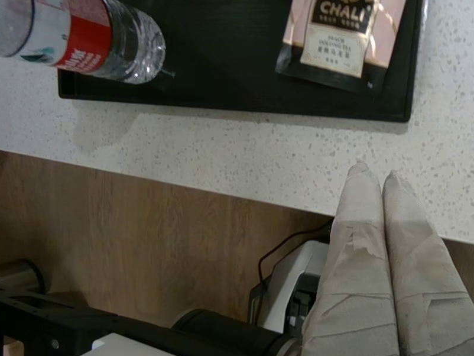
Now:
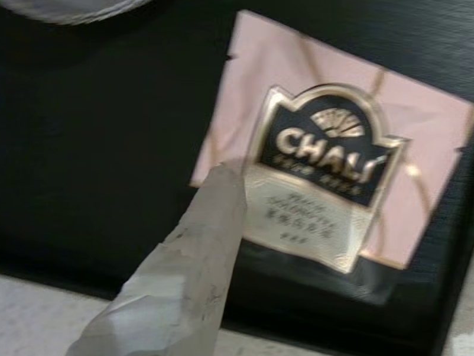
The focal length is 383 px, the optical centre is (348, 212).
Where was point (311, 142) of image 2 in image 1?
[335, 5]
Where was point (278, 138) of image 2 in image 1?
[320, 6]
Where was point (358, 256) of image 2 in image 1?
[364, 63]
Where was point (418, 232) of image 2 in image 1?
[392, 43]
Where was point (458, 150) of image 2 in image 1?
out of view
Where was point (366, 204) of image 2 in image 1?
[364, 33]
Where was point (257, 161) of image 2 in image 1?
[312, 21]
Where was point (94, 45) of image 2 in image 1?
out of view
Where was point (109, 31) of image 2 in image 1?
out of view
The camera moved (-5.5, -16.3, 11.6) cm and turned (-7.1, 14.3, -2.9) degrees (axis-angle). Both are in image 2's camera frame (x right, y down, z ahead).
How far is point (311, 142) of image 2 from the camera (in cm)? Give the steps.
In image 1: (335, 5)
Lens distortion: small
With the camera's turn undone = (335, 5) rotated by (7.1, -14.3, 2.9) degrees = (244, -74)
Parallax in y = -74 − 142 = -216 px
Pixels from centre = -74 − 212 = -286 px
Depth = (focal length × move down − pixels from centre × move ahead) ÷ parallax = (383 × (-16.3) − (-286) × 11.6) ÷ (-216) = (-6242.9 − (-3317.6)) ÷ (-216) = -2925.3 ÷ (-216) = 13.5 cm
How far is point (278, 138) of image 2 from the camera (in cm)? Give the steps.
In image 1: (320, 6)
Lens distortion: small
With the camera's turn undone = (320, 6) rotated by (7.1, -14.3, 2.9) degrees = (227, -77)
Parallax in y = -77 − 138 = -215 px
Pixels from centre = -77 − 212 = -289 px
Depth = (focal length × move down − pixels from centre × move ahead) ÷ parallax = (383 × (-16.3) − (-289) × 11.6) ÷ (-215) = (-6242.9 − (-3352.4)) ÷ (-215) = -2890.5 ÷ (-215) = 13.4 cm
